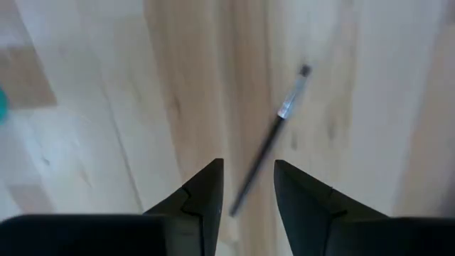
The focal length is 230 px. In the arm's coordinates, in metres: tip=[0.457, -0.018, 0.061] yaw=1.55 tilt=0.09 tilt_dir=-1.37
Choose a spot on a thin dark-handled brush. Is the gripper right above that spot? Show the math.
Thin dark-handled brush: at (274, 128)
Spot straight below the gripper: (250, 123)
Gap right in the picture ≈ 0.017 m
Gap up in the picture ≈ -0.004 m
Picture right, in the arm's axes = (cos(yaw), sin(yaw)) = (cos(1.55), sin(1.55)) = (0.021, 1.000)
Picture up, in the arm's axes = (-sin(yaw), cos(yaw)) = (-1.000, 0.021)
Move = gap right × picture right + gap up × picture up = 0.017 × (0.021, 1.000) + (-0.004) × (-1.000, 0.021) = (0.004, 0.017) m
Target = tip + move = (0.457, -0.018) + (0.004, 0.017) = (0.461, -0.001) m
Distance to move = √(0.004² + 0.017²) = 0.017 m
Lined up (within 0.02 m)? 0.017 < 0.02, so yes
